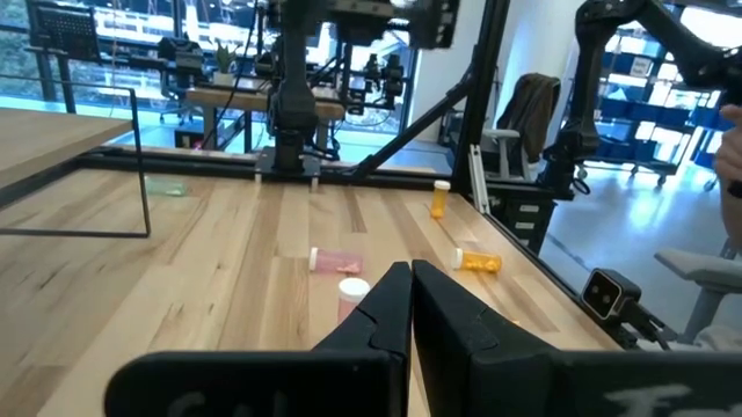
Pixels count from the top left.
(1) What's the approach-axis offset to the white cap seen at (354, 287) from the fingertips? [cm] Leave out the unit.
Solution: 18.3
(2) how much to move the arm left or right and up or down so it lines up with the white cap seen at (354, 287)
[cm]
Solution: 2.8 to the left, then 11.5 down
